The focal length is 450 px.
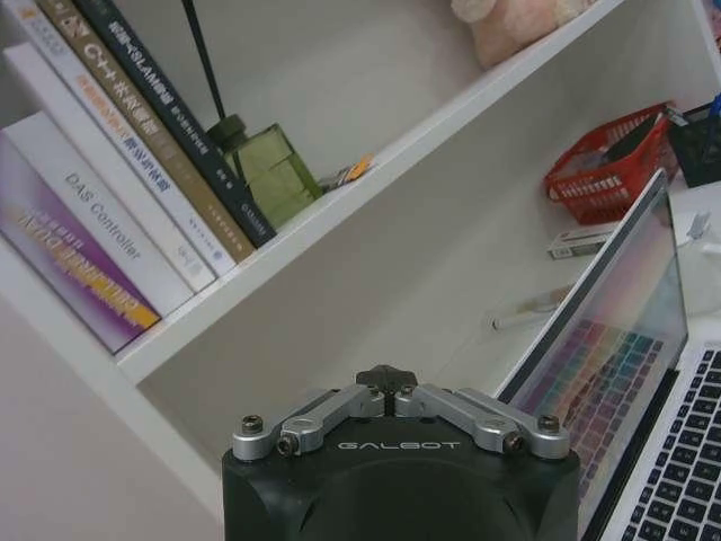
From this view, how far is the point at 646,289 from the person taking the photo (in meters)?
0.38

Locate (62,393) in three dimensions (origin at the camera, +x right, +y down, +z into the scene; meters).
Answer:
(-0.315, 0.124, 0.464)

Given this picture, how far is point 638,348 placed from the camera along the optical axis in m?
0.38

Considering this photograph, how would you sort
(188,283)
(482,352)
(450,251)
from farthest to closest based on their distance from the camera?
(450,251), (482,352), (188,283)

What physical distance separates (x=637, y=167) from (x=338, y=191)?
56.6 cm

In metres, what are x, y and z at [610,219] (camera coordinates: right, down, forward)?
(0.450, -0.104, 0.798)

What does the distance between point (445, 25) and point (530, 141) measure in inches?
10.59

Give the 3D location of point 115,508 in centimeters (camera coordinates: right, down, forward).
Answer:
(-27.0, 25.5, 48.3)

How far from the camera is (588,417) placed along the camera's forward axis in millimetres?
331

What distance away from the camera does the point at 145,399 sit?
0.28 meters

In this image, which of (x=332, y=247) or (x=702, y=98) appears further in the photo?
(x=702, y=98)

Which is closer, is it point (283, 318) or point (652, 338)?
point (652, 338)

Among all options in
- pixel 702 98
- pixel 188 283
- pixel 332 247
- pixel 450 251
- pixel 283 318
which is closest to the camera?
pixel 188 283

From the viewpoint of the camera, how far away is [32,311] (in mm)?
257

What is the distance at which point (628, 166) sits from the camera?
2.332 ft

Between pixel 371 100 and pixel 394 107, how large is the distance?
0.142 feet

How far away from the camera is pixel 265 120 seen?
1.923 feet

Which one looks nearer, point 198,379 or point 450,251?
point 198,379

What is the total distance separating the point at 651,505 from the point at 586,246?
0.48 metres

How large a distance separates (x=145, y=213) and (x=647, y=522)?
0.46 m

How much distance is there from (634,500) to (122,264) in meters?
0.45

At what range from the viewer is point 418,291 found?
699 mm

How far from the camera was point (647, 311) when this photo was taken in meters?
0.39
